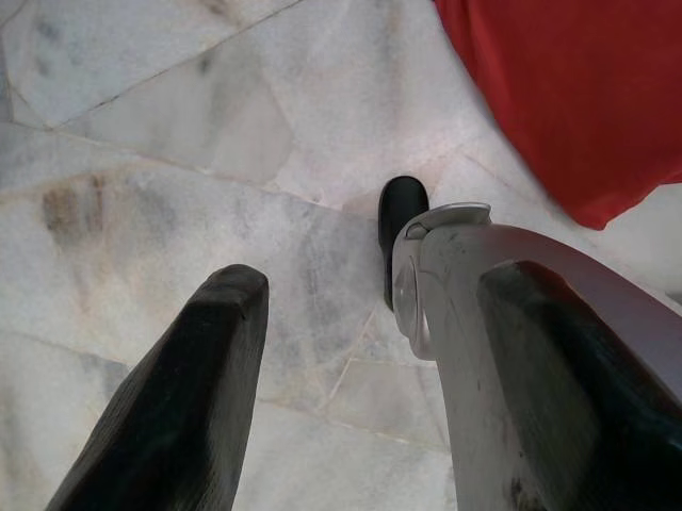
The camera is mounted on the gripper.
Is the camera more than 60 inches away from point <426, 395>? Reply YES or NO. NO.
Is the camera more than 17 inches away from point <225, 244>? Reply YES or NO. YES.
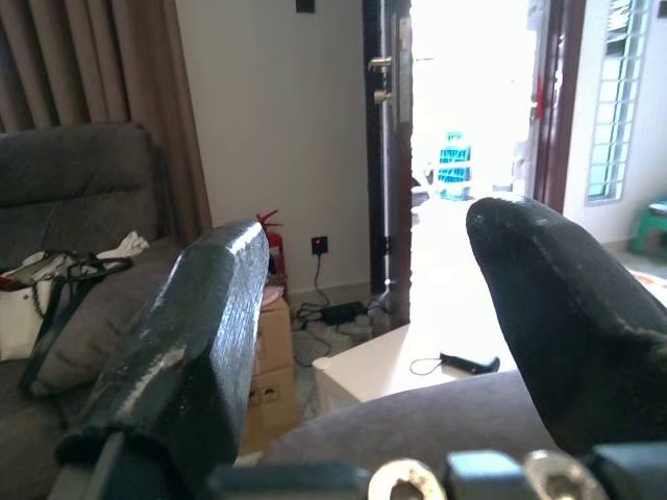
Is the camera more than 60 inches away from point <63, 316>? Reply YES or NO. NO.
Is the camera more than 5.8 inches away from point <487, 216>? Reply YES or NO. NO.
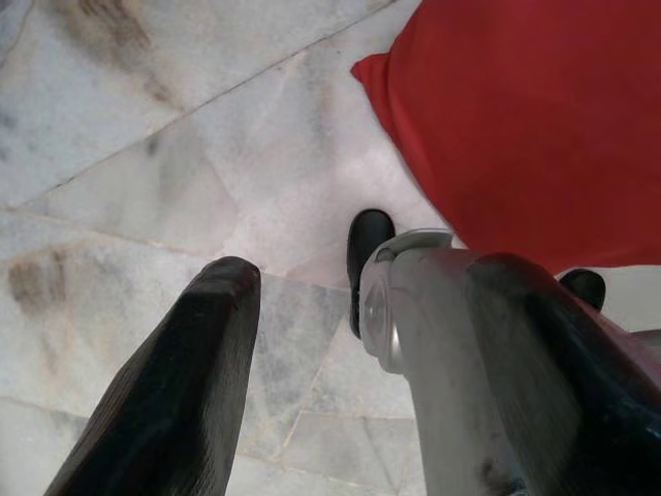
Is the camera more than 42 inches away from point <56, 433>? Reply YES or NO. NO.
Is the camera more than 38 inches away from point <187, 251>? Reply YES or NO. NO.
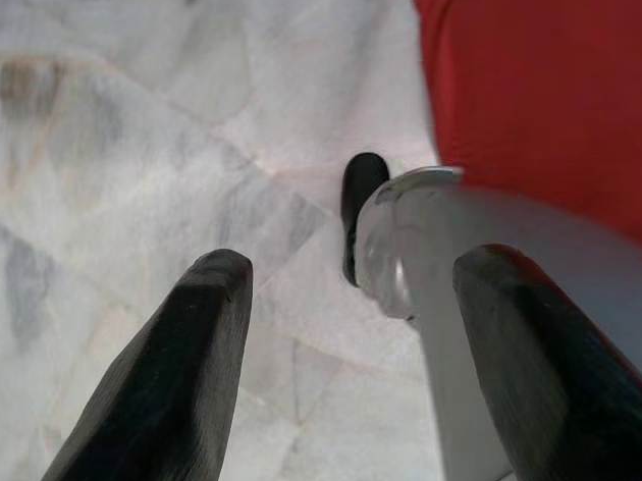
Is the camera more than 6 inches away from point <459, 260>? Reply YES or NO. NO.
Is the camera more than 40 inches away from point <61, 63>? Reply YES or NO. NO.
